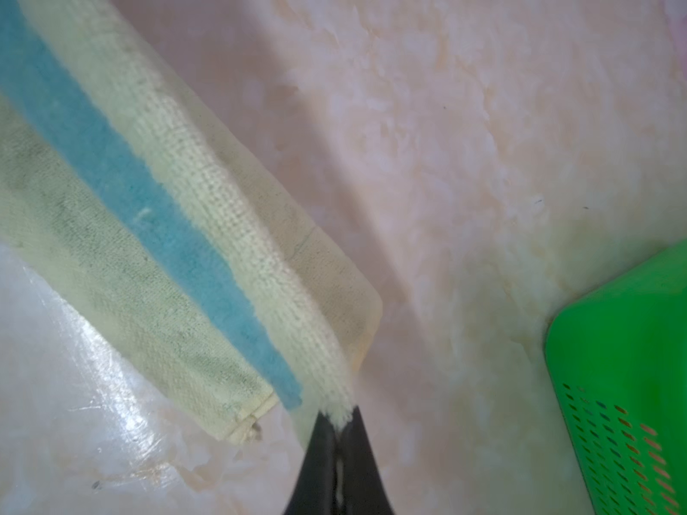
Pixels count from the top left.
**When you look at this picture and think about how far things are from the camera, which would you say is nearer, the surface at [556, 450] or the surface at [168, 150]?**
surface at [168, 150]

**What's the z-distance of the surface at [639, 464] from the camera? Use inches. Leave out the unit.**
6.4

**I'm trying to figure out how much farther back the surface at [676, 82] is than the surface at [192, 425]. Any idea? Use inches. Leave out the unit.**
4.8

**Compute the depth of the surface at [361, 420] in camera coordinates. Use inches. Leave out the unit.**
3.4

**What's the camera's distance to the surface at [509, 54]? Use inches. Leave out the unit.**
8.9

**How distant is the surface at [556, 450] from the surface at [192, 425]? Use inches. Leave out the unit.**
10.1

